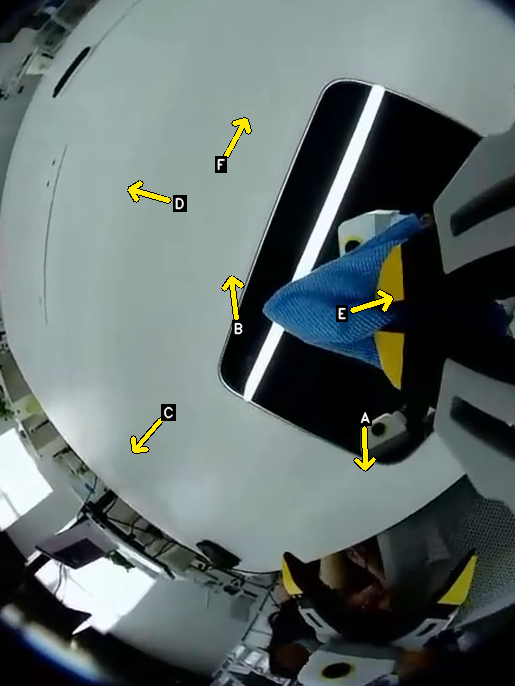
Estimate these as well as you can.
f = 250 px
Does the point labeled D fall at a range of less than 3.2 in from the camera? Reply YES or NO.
NO
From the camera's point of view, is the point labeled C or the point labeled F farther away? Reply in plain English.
The point labeled C is more distant.
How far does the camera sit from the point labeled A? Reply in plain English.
It's 6.8 in away.
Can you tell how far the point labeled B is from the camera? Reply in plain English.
It's roughly 6.2 in from the lens.
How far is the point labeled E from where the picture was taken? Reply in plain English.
The camera is 3.3 in from the point labeled E.
